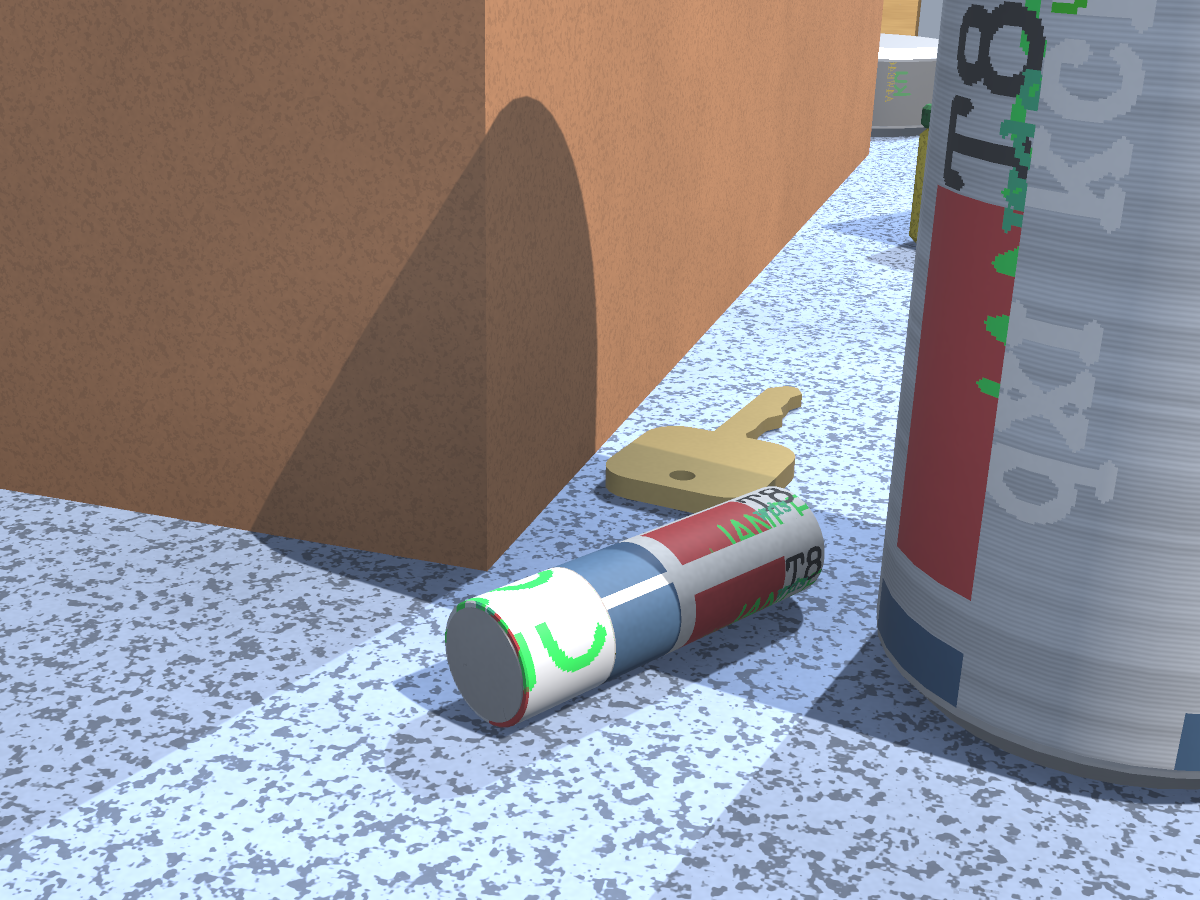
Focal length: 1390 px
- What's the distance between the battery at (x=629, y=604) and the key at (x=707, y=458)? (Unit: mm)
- 67 mm
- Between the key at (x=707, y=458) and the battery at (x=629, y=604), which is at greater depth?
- the key
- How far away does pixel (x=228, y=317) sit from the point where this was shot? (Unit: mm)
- 186 mm
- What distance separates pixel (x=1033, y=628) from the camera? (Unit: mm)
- 139 mm
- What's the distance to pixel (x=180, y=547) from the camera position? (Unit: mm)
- 191 mm
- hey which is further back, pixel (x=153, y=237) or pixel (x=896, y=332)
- pixel (x=896, y=332)
